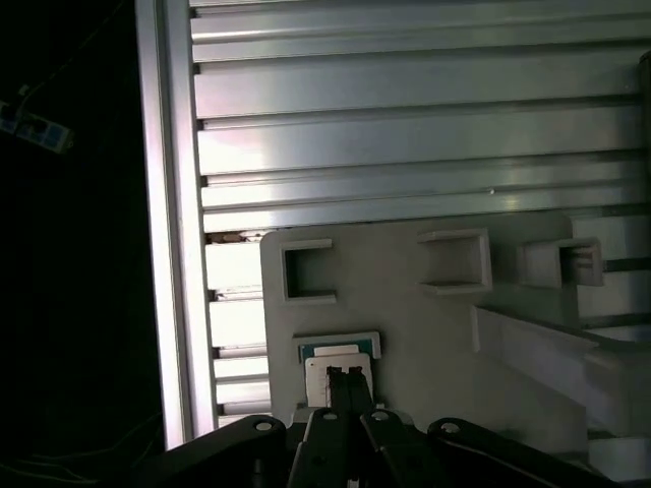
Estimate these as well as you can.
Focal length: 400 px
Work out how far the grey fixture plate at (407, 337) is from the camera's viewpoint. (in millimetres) 276 mm.
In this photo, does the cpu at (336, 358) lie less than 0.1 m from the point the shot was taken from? No.
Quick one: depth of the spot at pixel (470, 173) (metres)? 0.284 m.
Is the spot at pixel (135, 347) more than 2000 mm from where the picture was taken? No.
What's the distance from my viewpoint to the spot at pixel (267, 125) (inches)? 11.1 in.
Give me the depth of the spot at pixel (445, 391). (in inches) 10.9 in.
